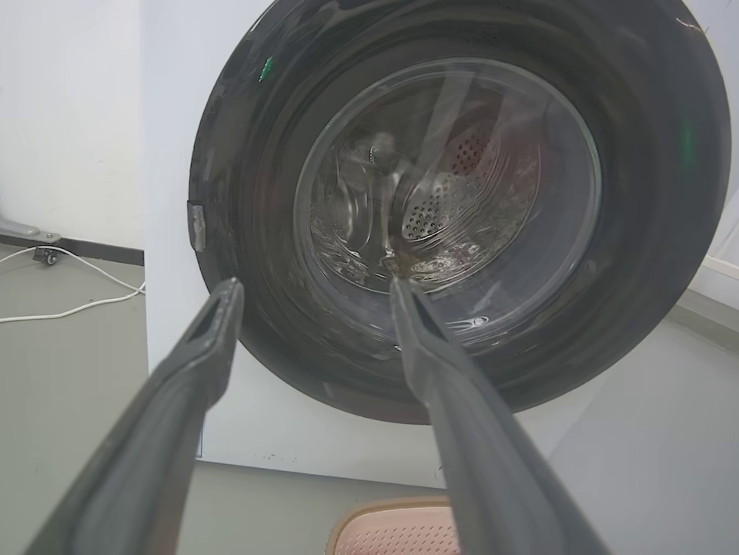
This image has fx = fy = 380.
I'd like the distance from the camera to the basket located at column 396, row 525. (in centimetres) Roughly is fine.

51 centimetres

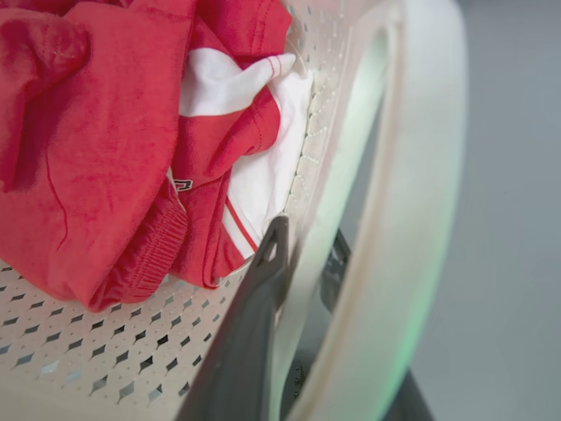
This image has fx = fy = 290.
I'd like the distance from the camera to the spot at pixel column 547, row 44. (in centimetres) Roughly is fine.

36 centimetres

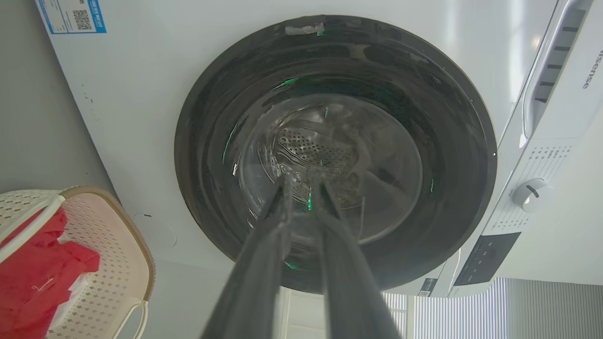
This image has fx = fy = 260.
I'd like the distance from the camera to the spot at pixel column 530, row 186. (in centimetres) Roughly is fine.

41 centimetres

